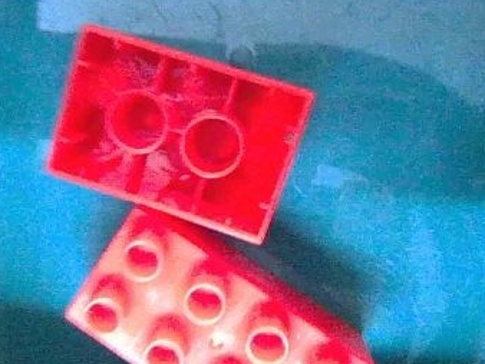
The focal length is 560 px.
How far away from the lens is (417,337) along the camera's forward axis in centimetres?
14.0

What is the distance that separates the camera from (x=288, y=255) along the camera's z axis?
138 millimetres

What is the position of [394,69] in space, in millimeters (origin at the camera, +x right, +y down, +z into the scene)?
(33, -25, 131)

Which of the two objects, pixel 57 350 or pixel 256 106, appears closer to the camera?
pixel 256 106

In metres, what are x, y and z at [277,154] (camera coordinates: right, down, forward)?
(0.007, -0.005, 0.114)

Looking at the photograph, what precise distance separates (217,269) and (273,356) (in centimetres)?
2.2

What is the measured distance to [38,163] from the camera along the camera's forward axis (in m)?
0.136

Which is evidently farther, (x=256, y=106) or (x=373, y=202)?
(x=373, y=202)

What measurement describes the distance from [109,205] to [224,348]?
45 mm

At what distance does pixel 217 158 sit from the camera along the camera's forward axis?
0.377 ft

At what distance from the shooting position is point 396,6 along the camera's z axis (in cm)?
12.9

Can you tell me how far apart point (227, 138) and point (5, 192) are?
63 mm

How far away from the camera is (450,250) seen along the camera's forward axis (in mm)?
137

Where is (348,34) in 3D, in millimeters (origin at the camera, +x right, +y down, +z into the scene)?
(23, -32, 130)

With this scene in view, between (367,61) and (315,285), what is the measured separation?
54 mm

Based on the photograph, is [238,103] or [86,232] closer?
[238,103]

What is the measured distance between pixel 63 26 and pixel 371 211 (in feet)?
0.278

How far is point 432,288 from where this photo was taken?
13.8 centimetres

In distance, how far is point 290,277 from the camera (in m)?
0.139

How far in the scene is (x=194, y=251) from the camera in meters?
0.119
